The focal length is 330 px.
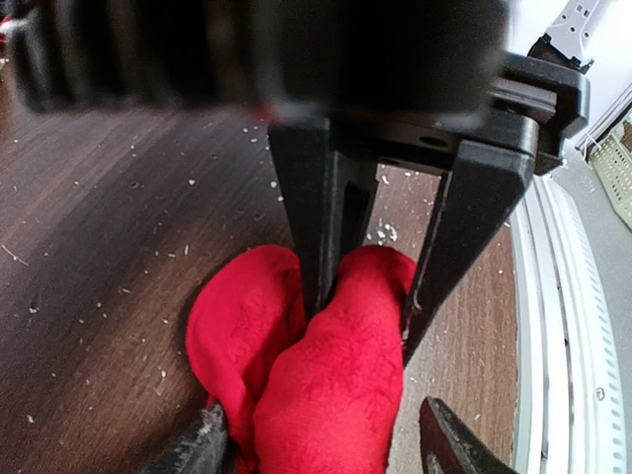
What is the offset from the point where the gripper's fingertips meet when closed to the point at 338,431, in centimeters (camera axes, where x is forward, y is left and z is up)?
(-2.5, -0.2, 1.0)

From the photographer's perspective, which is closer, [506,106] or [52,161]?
[506,106]

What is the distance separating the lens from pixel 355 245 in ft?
0.45

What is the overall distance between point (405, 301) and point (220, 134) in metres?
0.14

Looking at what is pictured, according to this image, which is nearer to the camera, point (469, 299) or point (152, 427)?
point (152, 427)

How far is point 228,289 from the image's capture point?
0.11 metres

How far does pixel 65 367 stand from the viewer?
84 millimetres

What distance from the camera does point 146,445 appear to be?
8.2 centimetres

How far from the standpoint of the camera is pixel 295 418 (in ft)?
0.23

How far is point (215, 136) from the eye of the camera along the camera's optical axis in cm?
17.2

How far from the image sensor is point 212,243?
134 mm

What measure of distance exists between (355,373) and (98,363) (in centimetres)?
8.6

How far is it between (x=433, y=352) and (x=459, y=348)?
1.8 centimetres

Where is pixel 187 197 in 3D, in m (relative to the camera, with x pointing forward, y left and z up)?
(0.142, 0.063, 0.022)

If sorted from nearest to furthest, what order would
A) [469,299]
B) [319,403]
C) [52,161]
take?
1. [319,403]
2. [52,161]
3. [469,299]

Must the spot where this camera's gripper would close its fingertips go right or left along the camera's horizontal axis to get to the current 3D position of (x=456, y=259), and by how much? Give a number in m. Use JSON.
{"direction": "right", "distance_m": 0.033}

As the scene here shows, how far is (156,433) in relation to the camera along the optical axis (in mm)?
86

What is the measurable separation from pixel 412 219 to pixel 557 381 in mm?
140

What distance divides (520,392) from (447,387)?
2.14 inches

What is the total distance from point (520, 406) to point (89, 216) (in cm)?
22.9

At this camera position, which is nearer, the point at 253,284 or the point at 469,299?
the point at 253,284

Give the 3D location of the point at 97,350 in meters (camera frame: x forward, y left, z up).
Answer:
(0.093, 0.079, -0.036)

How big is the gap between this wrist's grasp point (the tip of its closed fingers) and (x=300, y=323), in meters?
0.03

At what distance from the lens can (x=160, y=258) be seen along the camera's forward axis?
12.1 centimetres

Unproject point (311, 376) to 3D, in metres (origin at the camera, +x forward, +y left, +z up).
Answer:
(0.077, 0.003, -0.032)

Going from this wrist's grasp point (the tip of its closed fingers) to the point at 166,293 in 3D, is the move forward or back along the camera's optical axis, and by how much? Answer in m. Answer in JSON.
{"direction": "forward", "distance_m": 0.021}

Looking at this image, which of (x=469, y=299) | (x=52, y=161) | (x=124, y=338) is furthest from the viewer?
(x=469, y=299)
